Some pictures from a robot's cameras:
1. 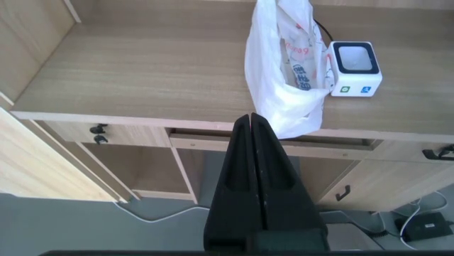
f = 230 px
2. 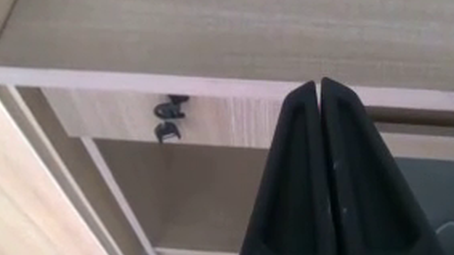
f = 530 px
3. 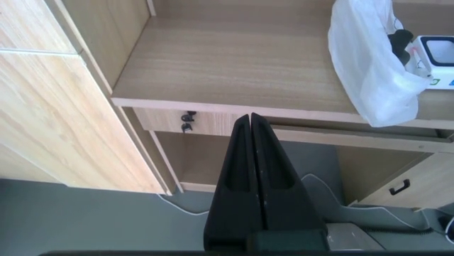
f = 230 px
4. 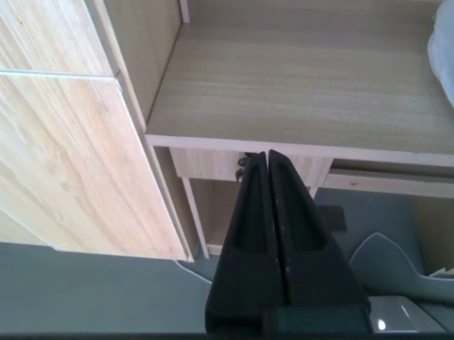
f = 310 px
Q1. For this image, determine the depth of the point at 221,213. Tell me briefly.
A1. 1077 millimeters or so.

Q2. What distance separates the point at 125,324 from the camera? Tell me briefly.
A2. Roughly 998 millimeters from the viewpoint.

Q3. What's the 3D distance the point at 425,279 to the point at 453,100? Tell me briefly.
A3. Roughly 807 millimeters in a straight line.

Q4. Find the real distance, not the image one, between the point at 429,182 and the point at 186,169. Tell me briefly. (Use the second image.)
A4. Around 562 millimeters.

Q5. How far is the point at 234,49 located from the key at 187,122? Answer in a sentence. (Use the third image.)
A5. My estimate is 225 millimeters.

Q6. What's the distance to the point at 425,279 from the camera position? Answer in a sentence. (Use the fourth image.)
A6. The point at 425,279 sits about 1055 millimeters away.

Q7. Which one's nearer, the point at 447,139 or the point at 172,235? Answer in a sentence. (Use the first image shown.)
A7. The point at 447,139 is in front.

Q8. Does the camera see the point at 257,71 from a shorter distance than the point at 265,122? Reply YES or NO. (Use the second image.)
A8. YES.

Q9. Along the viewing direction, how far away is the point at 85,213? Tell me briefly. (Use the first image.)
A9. Approximately 1074 millimeters.

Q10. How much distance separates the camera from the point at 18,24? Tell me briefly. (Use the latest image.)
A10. Somewhere near 372 millimeters.

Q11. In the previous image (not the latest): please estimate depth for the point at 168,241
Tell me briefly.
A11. Maybe 1004 millimeters.

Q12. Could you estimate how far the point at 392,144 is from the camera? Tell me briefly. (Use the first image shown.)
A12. 534 millimeters, roughly.

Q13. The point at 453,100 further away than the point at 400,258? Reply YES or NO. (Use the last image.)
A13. NO.

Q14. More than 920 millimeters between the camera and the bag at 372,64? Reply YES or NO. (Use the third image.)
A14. NO.

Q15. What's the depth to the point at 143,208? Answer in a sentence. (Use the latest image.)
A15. Its depth is about 738 millimeters.

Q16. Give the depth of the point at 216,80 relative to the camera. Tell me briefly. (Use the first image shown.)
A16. Approximately 545 millimeters.

